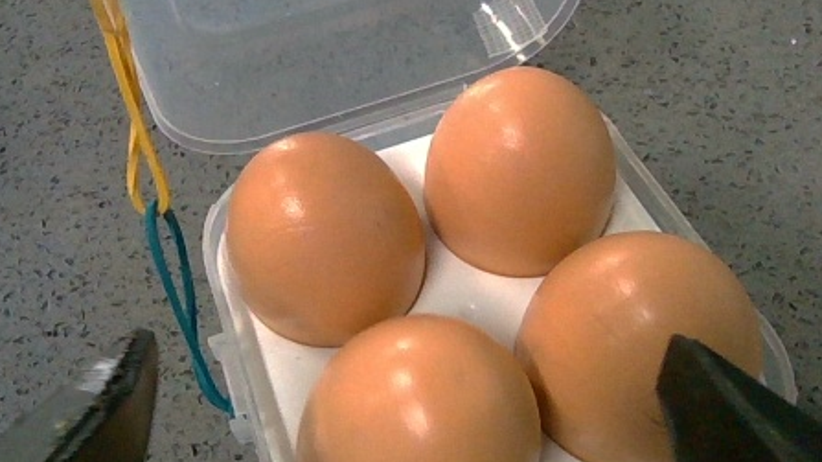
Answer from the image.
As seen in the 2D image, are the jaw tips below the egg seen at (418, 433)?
No.
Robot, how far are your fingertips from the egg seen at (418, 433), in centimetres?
Roughly 1.9 centimetres.
